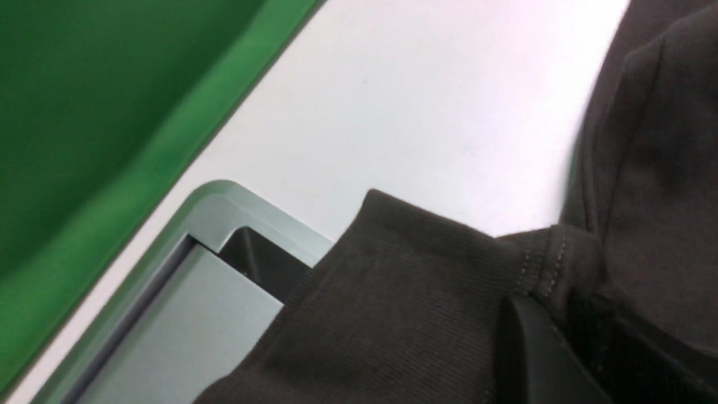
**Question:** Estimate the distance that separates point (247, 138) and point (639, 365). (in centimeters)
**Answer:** Around 11.8 cm, point to point.

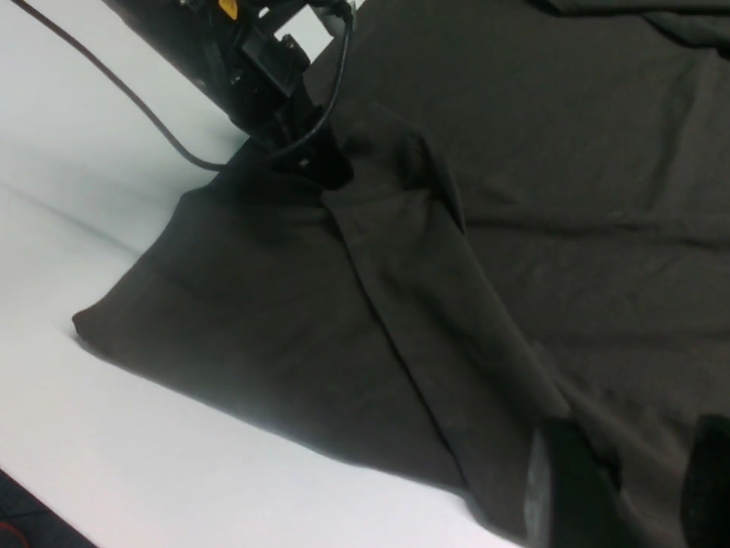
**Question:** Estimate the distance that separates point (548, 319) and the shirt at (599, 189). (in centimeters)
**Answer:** Around 11.5 cm, point to point.

